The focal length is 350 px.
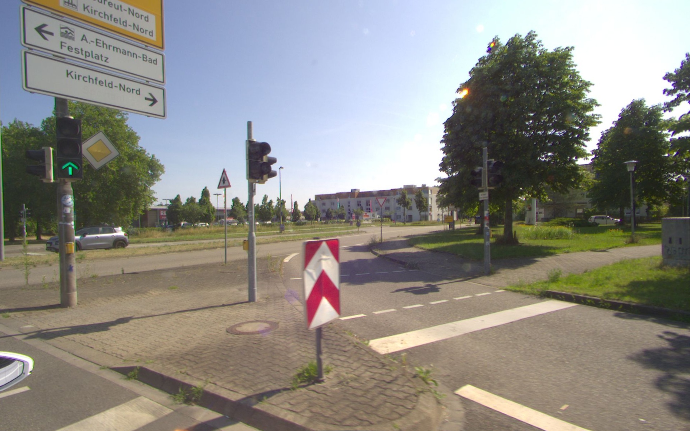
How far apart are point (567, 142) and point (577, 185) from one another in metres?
1.80

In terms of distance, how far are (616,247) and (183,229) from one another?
187 feet

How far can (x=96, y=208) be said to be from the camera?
39.4m

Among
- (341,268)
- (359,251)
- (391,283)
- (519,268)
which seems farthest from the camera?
(359,251)

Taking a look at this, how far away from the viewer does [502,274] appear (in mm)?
10386

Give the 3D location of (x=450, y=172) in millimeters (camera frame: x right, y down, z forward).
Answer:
(9066, -4130, 30328)

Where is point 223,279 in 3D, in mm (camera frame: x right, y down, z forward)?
(-3426, 1541, 9885)

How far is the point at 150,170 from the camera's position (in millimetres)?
44876

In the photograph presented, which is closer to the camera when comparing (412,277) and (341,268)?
(341,268)

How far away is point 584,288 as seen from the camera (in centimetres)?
746

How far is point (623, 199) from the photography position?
105ft

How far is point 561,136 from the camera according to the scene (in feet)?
50.8

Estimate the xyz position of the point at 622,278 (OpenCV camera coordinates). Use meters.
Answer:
(6.61, 1.28, 8.41)

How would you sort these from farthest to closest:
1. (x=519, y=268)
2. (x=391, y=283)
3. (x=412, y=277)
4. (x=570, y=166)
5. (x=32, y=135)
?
(x=32, y=135) → (x=570, y=166) → (x=519, y=268) → (x=412, y=277) → (x=391, y=283)

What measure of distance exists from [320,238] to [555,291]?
2566 centimetres

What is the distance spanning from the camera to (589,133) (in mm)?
14840

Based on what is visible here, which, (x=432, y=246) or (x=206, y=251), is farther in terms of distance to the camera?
(x=206, y=251)

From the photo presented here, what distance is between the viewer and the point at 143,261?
15.5 metres

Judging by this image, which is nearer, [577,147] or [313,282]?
[313,282]

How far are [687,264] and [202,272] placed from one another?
45.1 feet

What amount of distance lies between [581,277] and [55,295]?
11.6m

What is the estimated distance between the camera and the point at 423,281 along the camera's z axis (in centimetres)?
976

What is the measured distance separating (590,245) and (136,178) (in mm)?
44272
